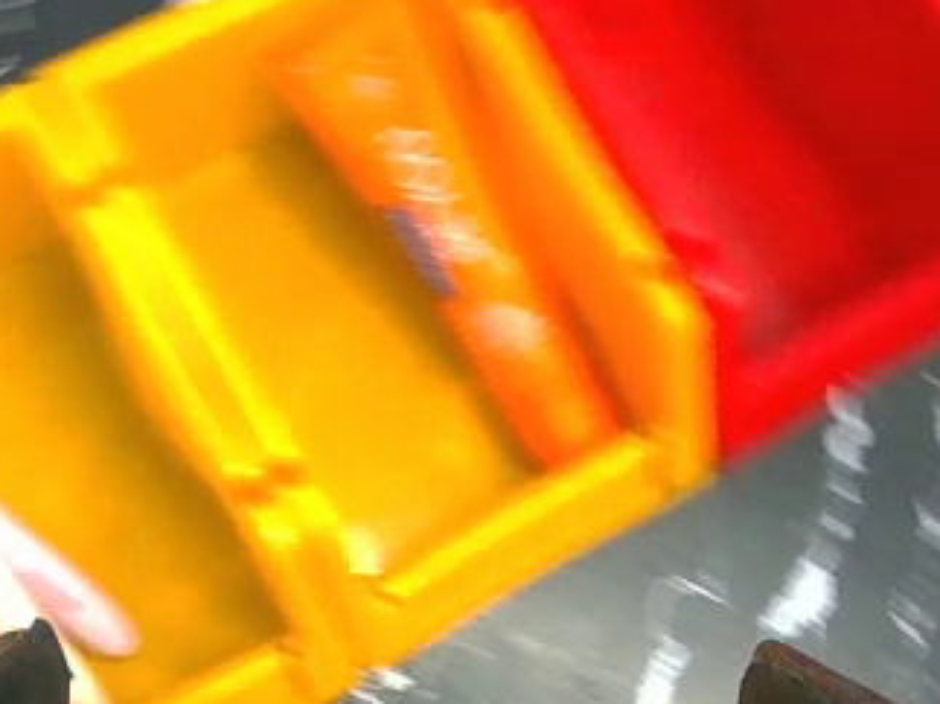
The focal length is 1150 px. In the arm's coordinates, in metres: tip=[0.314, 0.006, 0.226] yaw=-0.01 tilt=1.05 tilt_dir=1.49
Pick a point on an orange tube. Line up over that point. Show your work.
Orange tube: at (368, 88)
Spot straight below the gripper: (329, 683)
Offset right in the image ≈ 0.006 m
Offset up in the image ≈ 0.167 m
Image right, in the arm's axes = (cos(yaw), sin(yaw)) = (cos(-0.01), sin(-0.01)) = (1.000, -0.010)
Image up, in the arm's axes = (-sin(yaw), cos(yaw)) = (0.010, 1.000)
Move = offset right * image right + offset up * image up = 0.006 * (1.000, -0.010) + 0.167 * (0.010, 1.000) = (0.008, 0.167) m
New position = tip + move = (0.314, 0.006) + (0.008, 0.167) = (0.322, 0.173) m
Length of the move = sqrt(0.008^2 + 0.167^2) = 0.167 m
Lined up before the move (within 0.02 m)? 0.167 >= 0.02, so no
